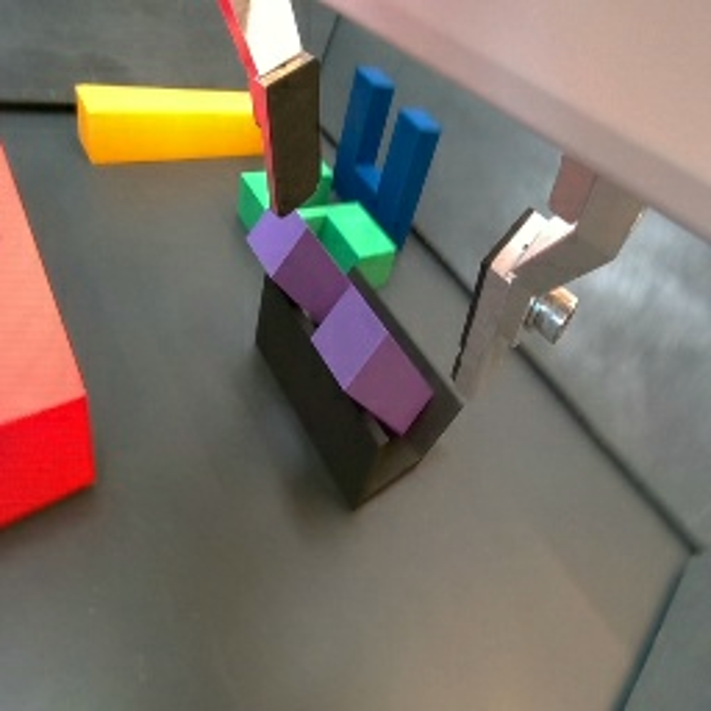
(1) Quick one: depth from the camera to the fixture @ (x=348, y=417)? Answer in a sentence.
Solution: As far as I can tell, the fixture @ (x=348, y=417) is 244 mm from the camera.
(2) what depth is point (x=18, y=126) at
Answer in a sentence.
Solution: Point (x=18, y=126) has a depth from the camera of 375 mm.
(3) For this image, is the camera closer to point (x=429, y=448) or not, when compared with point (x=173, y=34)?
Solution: yes
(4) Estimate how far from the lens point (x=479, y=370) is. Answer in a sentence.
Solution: The depth of point (x=479, y=370) is 117 mm.
